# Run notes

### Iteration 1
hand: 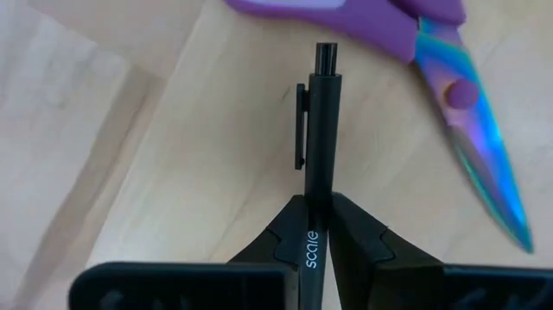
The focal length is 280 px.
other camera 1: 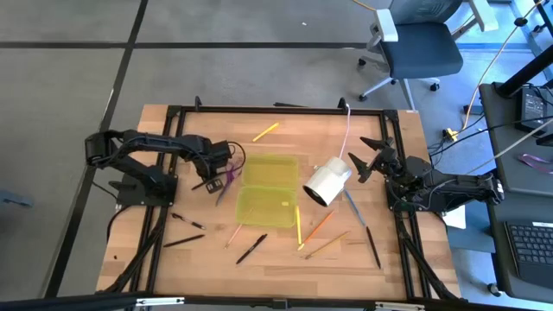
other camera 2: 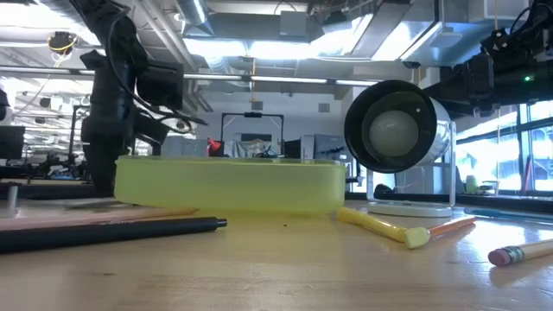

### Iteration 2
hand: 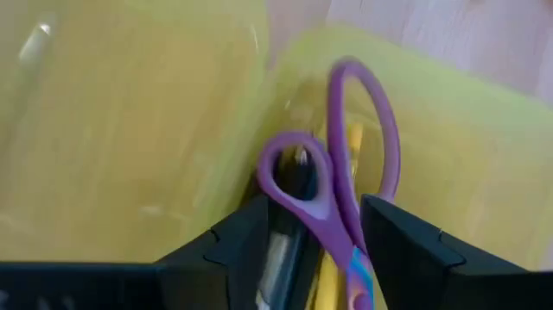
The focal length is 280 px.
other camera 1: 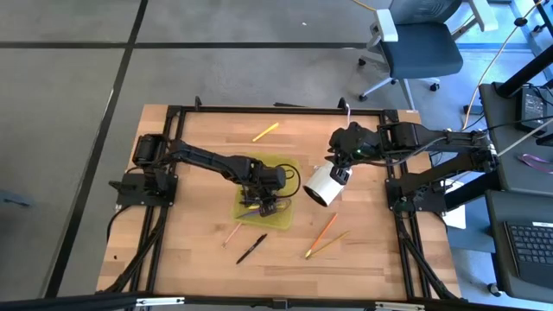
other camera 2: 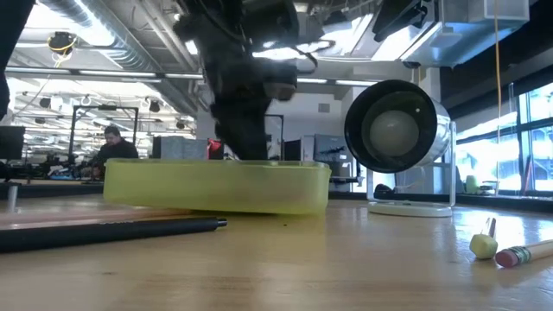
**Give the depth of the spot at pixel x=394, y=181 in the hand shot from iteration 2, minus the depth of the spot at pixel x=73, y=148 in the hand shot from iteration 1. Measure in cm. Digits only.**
5.0

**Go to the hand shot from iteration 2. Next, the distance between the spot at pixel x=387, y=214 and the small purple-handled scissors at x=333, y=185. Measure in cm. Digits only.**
5.2

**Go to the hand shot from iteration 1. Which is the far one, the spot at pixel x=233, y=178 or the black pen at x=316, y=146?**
spot at pixel x=233, y=178

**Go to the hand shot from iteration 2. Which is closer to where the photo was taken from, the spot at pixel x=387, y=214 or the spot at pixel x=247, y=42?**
spot at pixel x=387, y=214

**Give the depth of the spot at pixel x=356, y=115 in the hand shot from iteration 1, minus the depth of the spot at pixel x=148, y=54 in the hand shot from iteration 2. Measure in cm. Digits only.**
-4.2

